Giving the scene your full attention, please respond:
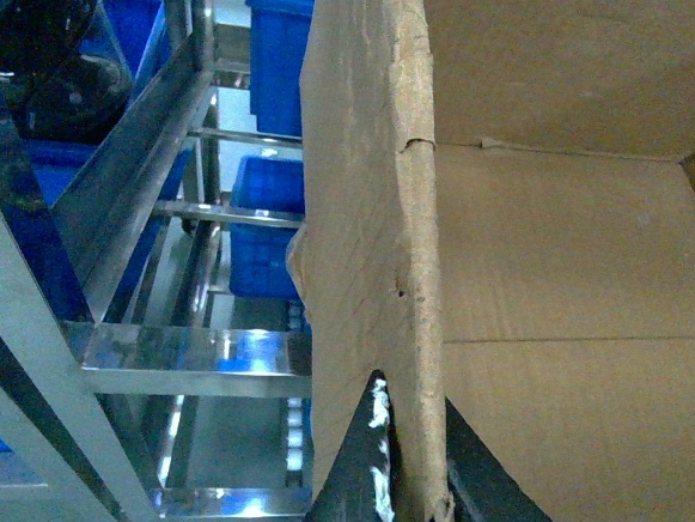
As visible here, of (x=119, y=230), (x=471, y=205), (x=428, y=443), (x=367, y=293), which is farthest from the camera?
(x=119, y=230)

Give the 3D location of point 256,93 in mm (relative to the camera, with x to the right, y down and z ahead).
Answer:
(-122, -226, 665)

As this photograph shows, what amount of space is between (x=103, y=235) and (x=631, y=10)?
1.478 ft

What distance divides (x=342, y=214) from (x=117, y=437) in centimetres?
40.0

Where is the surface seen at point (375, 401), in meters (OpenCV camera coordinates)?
(0.005, 0.024, 0.080)

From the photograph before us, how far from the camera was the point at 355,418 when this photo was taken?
7.7 cm

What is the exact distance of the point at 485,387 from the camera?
27.2 centimetres

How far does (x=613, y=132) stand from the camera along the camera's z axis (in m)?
0.345

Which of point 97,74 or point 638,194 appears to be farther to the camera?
point 97,74

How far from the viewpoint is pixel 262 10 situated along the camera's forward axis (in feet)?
1.908

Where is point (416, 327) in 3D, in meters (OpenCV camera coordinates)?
(0.011, 0.010, 0.072)

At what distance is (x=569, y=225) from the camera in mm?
339

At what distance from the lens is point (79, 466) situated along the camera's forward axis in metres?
0.509

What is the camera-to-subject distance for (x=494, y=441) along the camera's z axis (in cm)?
26.1

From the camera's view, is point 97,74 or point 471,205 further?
point 97,74

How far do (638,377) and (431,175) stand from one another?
11.15 inches

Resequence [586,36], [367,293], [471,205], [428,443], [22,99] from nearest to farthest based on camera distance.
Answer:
[428,443] < [367,293] < [586,36] < [471,205] < [22,99]

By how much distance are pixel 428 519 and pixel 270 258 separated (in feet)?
3.004

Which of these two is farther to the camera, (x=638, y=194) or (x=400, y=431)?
(x=638, y=194)

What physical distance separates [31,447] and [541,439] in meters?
0.442

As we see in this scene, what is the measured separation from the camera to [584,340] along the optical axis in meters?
0.299

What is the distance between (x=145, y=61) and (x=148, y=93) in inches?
11.59

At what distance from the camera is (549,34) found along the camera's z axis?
0.260m
